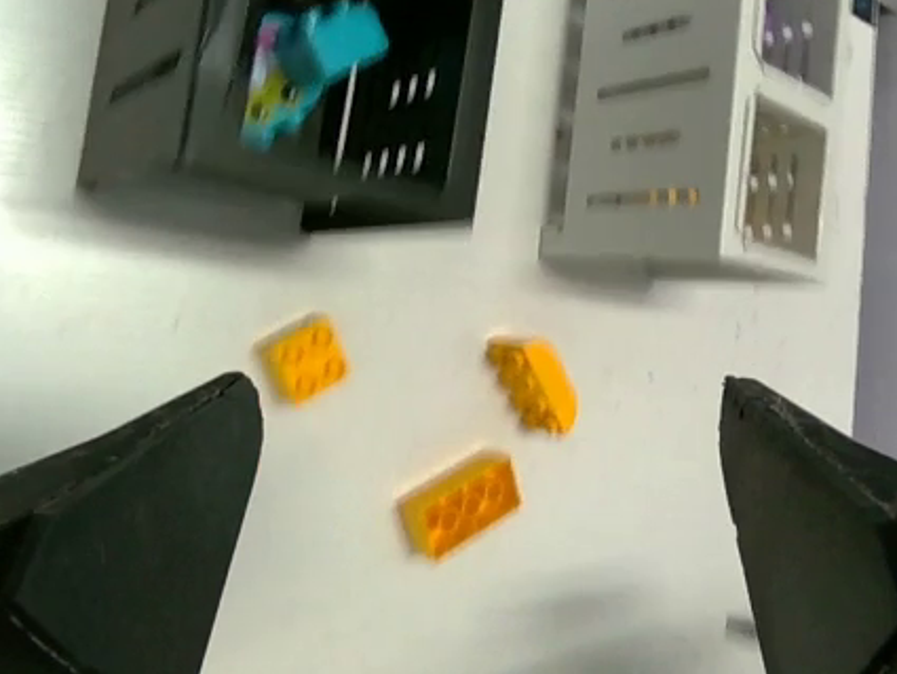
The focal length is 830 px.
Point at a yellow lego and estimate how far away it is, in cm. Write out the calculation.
Location: (473, 495)
Endpoints: (409, 536), (512, 470)
Size in the image = sqrt((512 - 409)**2 + (536 - 470)**2) = 122 px
True size ~ 6.7 cm
Depth = focal length * true size / size in the image = 830 * 6.7 / 122 = 45.6 cm
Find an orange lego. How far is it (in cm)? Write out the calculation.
Location: (304, 358)
Endpoints: (273, 376), (339, 343)
Size in the image = sqrt((339 - 273)**2 + (376 - 343)**2) = 74 px
True size ~ 3.4 cm
Depth = focal length * true size / size in the image = 830 * 3.4 / 74 = 38.1 cm
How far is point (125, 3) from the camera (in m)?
0.311
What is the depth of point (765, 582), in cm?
12.1
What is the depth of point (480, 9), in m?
0.301
